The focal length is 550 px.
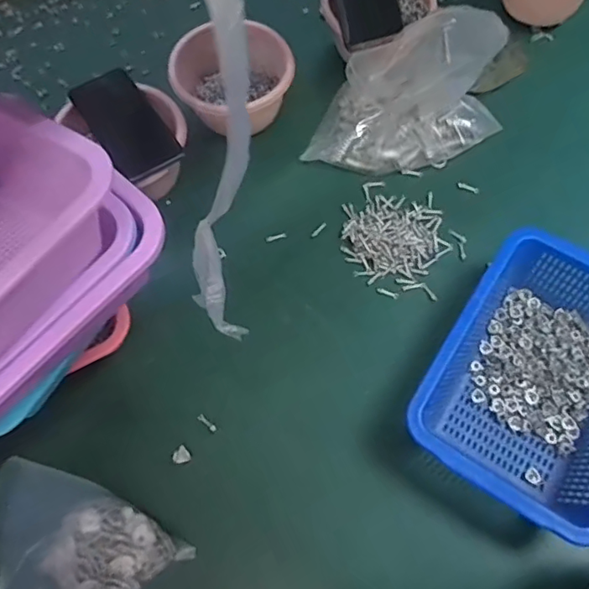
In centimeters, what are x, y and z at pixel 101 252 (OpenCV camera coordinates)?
(-14.3, -3.2, 41.9)

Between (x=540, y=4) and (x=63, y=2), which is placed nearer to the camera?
(x=540, y=4)

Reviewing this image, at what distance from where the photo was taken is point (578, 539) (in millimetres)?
439

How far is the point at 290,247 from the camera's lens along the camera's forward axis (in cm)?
66.3

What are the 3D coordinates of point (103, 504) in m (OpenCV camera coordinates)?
(-0.178, 0.196, 0.534)

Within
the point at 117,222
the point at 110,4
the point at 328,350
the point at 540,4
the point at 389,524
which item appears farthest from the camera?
the point at 110,4

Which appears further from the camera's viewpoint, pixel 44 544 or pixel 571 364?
pixel 571 364

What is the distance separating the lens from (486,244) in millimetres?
652

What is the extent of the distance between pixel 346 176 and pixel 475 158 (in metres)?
0.169

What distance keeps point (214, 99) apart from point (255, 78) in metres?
0.065

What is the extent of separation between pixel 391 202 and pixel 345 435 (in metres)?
0.288

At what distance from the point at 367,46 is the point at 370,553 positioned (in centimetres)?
56.1

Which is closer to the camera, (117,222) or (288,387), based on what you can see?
(117,222)

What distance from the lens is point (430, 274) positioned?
63.6 cm

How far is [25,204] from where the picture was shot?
0.432m

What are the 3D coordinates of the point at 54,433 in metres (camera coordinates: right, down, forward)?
(-0.278, 0.161, 0.665)

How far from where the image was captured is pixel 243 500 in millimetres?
556

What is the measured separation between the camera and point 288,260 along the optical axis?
25.85 inches

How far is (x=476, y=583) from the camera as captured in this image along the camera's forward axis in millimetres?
521

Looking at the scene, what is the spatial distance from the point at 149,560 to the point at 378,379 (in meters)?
0.279

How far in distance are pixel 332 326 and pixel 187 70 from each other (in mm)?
381

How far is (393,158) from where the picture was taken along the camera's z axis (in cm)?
68.2

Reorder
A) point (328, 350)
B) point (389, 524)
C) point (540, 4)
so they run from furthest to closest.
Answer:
point (540, 4) → point (328, 350) → point (389, 524)
